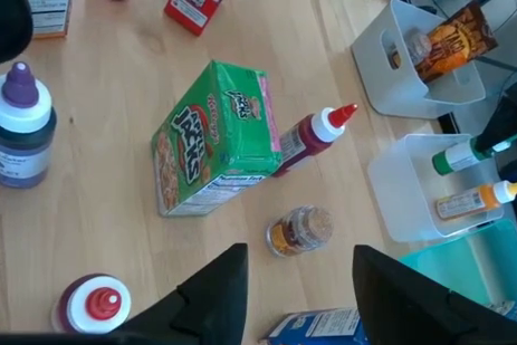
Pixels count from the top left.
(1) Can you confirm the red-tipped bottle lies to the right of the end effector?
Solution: yes
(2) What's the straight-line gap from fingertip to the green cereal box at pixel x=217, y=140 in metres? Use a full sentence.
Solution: The gap from the gripper tips to the green cereal box is around 0.134 m.
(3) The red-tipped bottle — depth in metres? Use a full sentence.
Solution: In this image, the depth of the red-tipped bottle is roughly 0.320 m.
